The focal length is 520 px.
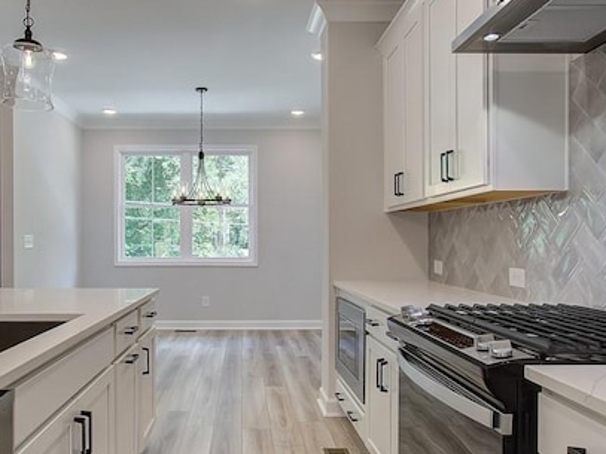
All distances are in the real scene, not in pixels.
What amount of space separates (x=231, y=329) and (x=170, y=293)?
0.92 metres

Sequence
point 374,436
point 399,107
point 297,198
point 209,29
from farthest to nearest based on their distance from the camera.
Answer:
point 297,198, point 209,29, point 399,107, point 374,436

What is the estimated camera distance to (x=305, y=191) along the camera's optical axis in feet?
22.3

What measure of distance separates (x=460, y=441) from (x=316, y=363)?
3.63 m

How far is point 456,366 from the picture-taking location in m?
1.32

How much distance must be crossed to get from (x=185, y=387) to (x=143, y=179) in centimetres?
353

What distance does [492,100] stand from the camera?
81.6 inches

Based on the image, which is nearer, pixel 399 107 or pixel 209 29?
pixel 399 107

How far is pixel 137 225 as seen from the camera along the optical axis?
6.64 metres

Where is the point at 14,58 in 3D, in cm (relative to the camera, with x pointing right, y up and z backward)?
(-144, 84, -245)

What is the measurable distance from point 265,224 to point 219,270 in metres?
0.85

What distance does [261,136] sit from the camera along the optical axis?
6.77 metres

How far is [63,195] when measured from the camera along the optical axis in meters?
5.76

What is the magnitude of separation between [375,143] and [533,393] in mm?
2500

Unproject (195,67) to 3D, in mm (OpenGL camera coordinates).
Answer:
(-965, 1419, -4572)

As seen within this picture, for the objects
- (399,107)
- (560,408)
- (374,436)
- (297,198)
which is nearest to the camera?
(560,408)

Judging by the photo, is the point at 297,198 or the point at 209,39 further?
the point at 297,198

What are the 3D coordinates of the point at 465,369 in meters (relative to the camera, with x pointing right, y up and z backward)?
(0.38, -0.34, -1.26)

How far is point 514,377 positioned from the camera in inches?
45.2

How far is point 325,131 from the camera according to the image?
11.4ft

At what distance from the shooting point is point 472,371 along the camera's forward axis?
1.22 meters

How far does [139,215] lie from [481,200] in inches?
200

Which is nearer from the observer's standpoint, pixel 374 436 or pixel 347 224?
pixel 374 436
